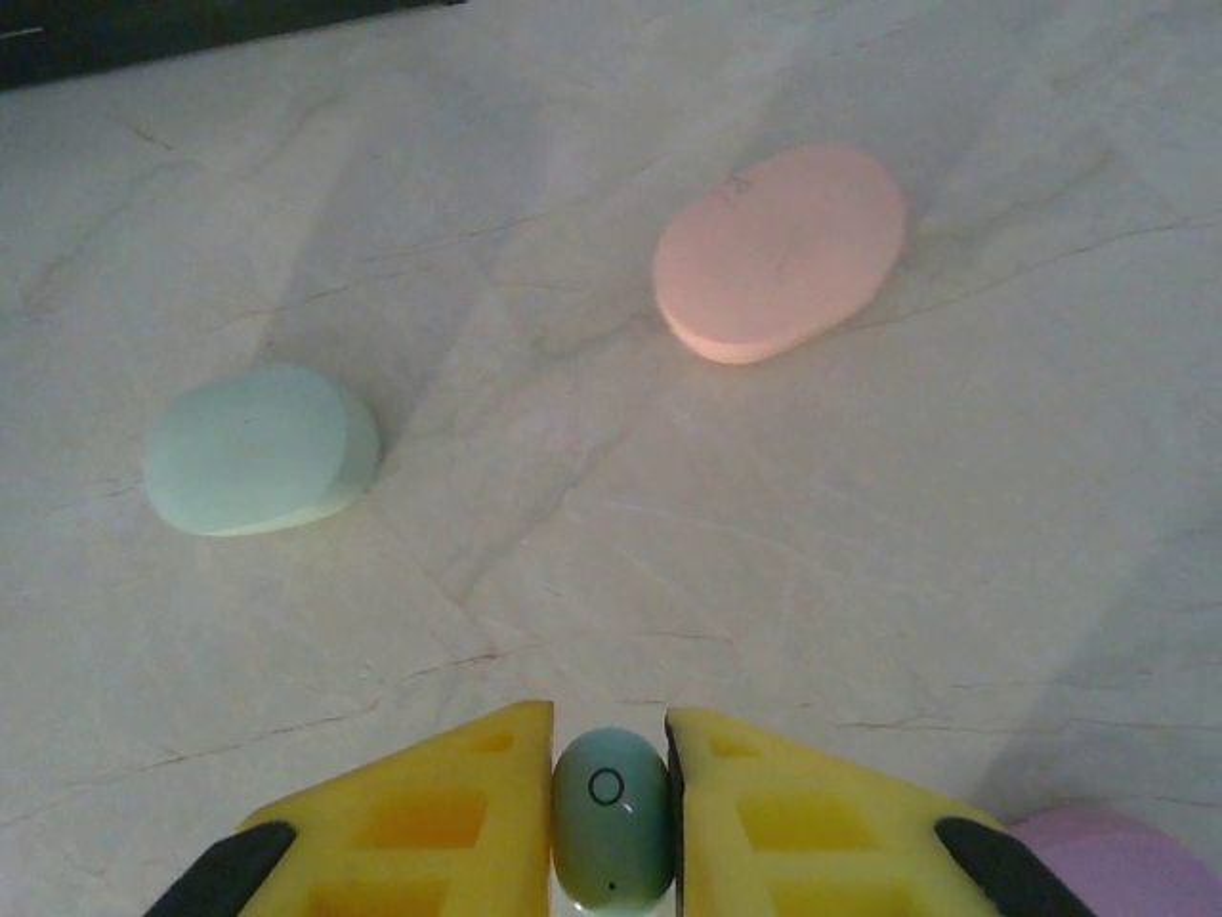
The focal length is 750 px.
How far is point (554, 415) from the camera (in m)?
0.203
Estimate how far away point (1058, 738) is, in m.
0.171
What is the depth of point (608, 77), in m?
0.213
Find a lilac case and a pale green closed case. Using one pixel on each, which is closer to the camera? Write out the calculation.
Lilac case: at (1117, 862), depth ≈ 14.5 cm
Pale green closed case: at (260, 453), depth ≈ 18.9 cm
Depths: 14.5 < 18.9
Closer to the camera: lilac case
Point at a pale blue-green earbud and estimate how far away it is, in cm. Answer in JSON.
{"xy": [611, 809], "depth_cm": 8.0}
